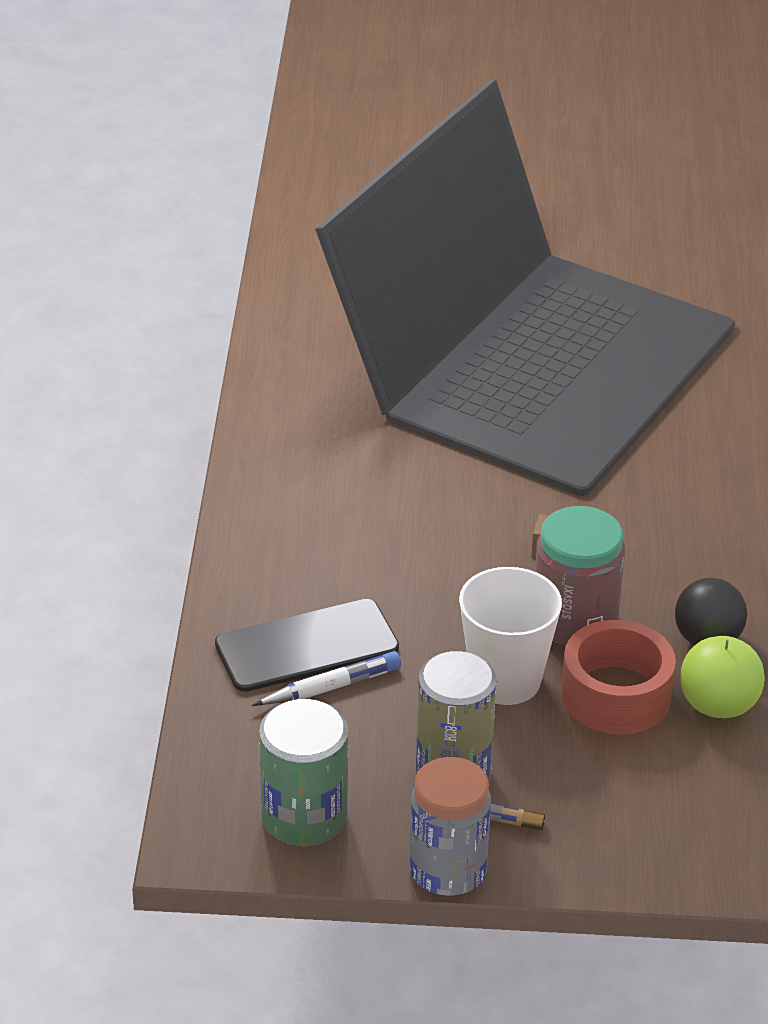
(1) Depth reading at the phone seen at column 305, row 644, in feet?
Solution: 7.6 feet
(2) depth of the spot at column 562, row 329
In feet, please.
Solution: 8.9 feet
(3) Is distance camera to the can seen at column 456, row 709 smaller than 4.9 feet?
Solution: no
(4) The laptop seen at column 502, row 312 vs the ball seen at column 710, row 610: is the first one farther from the camera?
Solution: yes
(5) Camera-wise, the spot at column 524, row 531 or the spot at column 340, row 187, which is closer?
Solution: the spot at column 524, row 531
(6) Next: the spot at column 564, row 593 or the spot at column 20, row 330, which is closer to the camera?
Solution: the spot at column 564, row 593
(7) From the camera's point of view, which is nearer: the spot at column 590, row 626 or the spot at column 10, row 126?
Solution: the spot at column 590, row 626
